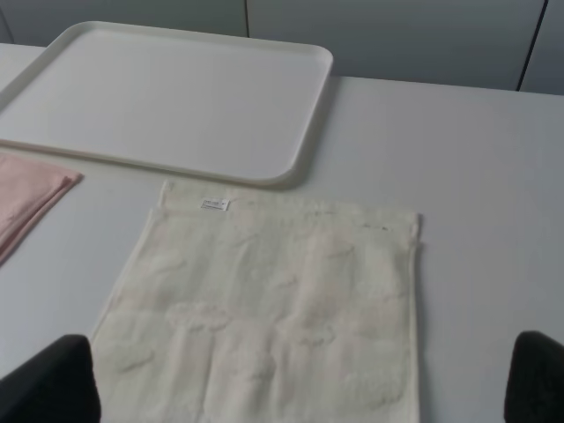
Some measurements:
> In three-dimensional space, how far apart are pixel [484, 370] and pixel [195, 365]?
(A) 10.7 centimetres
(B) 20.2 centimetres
B
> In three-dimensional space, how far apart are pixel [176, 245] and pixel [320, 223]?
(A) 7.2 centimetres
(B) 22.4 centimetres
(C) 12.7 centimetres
C
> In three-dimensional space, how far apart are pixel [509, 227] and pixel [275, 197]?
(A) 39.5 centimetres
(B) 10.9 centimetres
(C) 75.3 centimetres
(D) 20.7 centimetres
D
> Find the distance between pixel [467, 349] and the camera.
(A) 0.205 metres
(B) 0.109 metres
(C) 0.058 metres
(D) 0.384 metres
D
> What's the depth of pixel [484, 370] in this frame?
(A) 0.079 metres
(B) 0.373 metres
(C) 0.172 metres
B
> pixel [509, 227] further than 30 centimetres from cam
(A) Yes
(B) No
A
